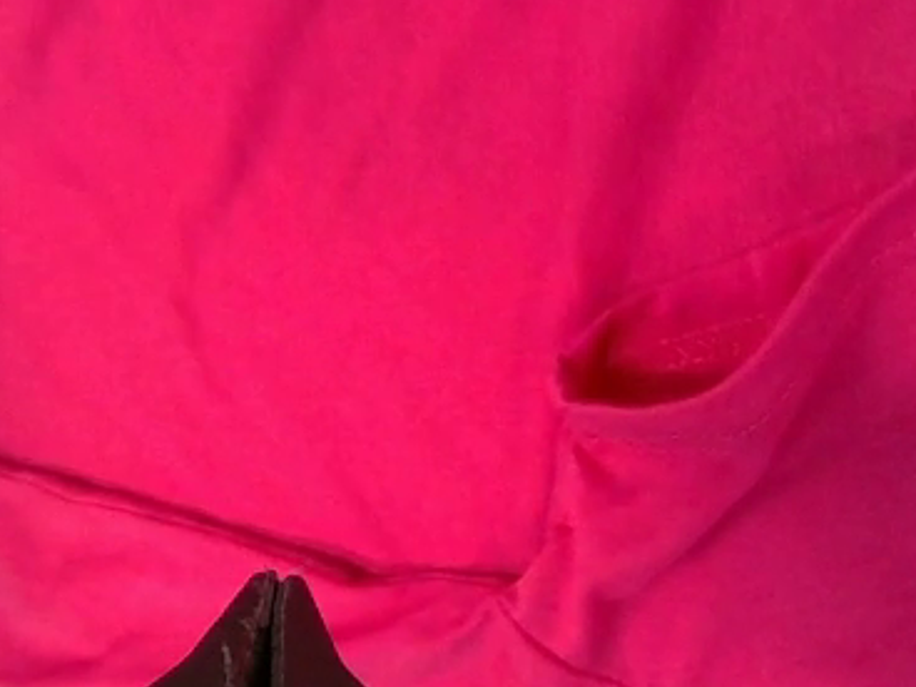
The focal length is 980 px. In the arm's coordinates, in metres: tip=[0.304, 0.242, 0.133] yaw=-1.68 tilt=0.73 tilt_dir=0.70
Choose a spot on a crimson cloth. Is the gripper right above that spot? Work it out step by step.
Crimson cloth: at (247, 180)
Where the gripper would land: (550, 397)
Offset right in the picture ≈ -0.089 m
Offset up in the picture ≈ 0.047 m
Picture right, in the arm's axes = (cos(yaw), sin(yaw)) = (cos(-1.68), sin(-1.68)) = (-0.109, -0.994)
Picture up, in the arm's axes = (-sin(yaw), cos(yaw)) = (0.994, -0.109)
Move = offset right × picture right + offset up × picture up = -0.089 × (-0.109, -0.994) + 0.047 × (0.994, -0.109) = (0.056, 0.083) m
New position = tip + move = (0.304, 0.242) + (0.056, 0.083) = (0.360, 0.325) m
Distance to move = √(0.056² + 0.083²) = 0.100 m
Lined up (within 0.02 m)? 0.100 ≥ 0.02, so no
